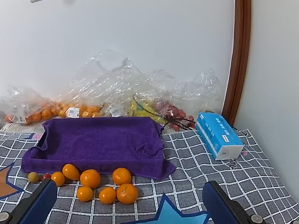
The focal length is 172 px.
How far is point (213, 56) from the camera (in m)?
0.592
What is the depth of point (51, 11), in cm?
47.8
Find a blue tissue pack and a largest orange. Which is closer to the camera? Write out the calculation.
Blue tissue pack: pixel (219, 135), depth ≈ 41.5 cm
Largest orange: pixel (126, 193), depth ≈ 31.4 cm
Depths: 31.4 < 41.5
Closer to the camera: largest orange
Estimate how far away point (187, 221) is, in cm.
27.8
